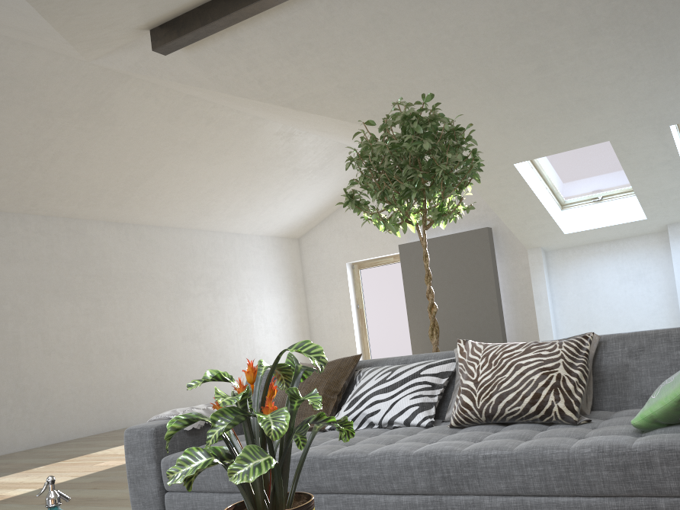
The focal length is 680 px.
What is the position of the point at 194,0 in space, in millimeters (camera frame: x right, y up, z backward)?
(-1127, 1986, -5570)

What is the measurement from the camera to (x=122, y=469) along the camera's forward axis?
5365mm

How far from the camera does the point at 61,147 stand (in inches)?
302

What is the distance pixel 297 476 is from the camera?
1445 millimetres

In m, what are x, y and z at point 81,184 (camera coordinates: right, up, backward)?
(-3.08, 0.82, -8.44)

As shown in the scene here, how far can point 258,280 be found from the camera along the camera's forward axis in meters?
11.7

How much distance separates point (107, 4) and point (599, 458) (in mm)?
4440

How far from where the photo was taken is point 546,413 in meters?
2.28

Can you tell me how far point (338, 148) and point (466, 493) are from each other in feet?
28.2

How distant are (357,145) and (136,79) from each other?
11.9ft

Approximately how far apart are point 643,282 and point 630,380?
6757 millimetres

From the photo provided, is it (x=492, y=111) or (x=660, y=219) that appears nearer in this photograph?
(x=492, y=111)

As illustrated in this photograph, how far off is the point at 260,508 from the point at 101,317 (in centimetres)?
824

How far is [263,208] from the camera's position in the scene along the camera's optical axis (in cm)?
1108

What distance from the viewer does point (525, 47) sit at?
5.86 metres

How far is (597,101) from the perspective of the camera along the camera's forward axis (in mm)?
6385

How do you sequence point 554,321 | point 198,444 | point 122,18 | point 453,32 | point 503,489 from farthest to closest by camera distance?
point 554,321 → point 453,32 → point 122,18 → point 198,444 → point 503,489

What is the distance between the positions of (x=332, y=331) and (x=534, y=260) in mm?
4409

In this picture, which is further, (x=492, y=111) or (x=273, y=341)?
(x=273, y=341)

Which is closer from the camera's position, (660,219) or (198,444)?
(198,444)

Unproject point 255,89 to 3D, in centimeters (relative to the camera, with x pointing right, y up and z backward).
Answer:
(-82, 160, -681)

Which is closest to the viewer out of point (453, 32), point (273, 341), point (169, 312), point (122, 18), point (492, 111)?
point (122, 18)

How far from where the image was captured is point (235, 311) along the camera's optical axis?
11140 mm
